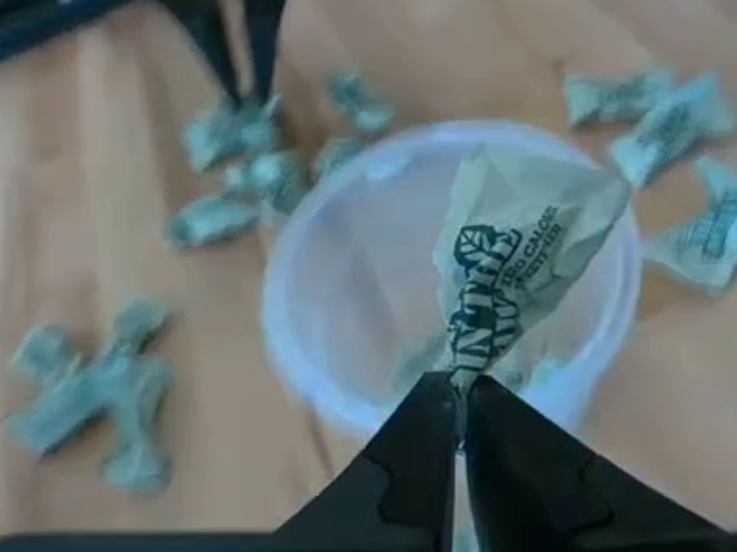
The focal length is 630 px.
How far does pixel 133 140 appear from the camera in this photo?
0.396 metres

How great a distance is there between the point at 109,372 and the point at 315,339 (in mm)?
132

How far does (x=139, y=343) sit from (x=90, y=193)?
0.128 m

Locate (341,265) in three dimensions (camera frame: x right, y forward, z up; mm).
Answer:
(-8, 200, 3)

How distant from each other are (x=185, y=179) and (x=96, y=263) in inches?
2.61

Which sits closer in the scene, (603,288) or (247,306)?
(603,288)

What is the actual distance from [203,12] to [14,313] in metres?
0.186

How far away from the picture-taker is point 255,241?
31.9 cm

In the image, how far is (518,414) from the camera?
0.086 meters

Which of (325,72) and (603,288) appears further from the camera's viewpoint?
(325,72)

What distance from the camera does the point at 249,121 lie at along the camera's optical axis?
0.358 metres

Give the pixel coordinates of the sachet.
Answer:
[456,362]

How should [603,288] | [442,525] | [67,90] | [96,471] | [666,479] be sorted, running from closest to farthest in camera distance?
[442,525], [603,288], [666,479], [96,471], [67,90]

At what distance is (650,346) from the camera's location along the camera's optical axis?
0.760 feet

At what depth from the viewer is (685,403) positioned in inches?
8.53

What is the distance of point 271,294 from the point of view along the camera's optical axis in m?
0.186

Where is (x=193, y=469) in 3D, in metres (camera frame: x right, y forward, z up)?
(-0.071, 0.258, -0.079)

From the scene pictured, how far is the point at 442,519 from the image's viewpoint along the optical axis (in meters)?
0.060
